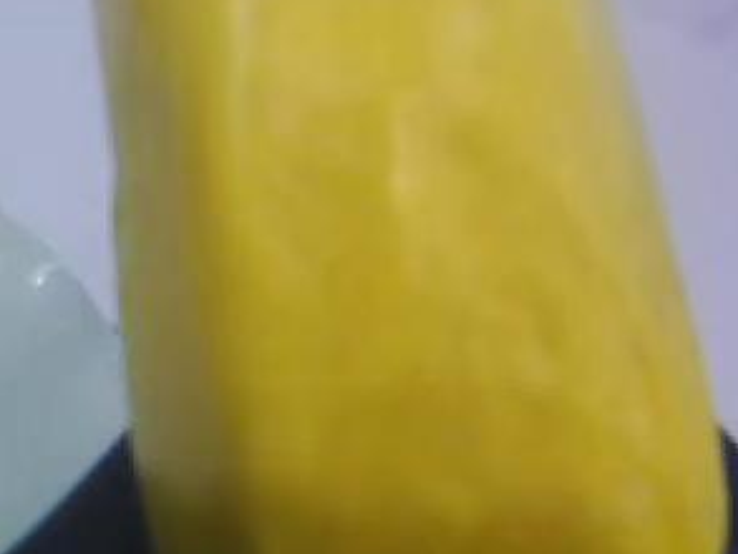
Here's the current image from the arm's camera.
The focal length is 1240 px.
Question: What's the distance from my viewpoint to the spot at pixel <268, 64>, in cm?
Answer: around 6.9 cm

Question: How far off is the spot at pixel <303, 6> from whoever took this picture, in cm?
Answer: around 7.0 cm

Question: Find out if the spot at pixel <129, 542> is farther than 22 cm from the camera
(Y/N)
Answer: N

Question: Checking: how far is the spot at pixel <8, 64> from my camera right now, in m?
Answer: around 0.575 m

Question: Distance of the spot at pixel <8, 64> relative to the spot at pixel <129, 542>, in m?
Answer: around 0.522 m

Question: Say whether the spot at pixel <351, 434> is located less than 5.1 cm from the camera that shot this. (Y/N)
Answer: N

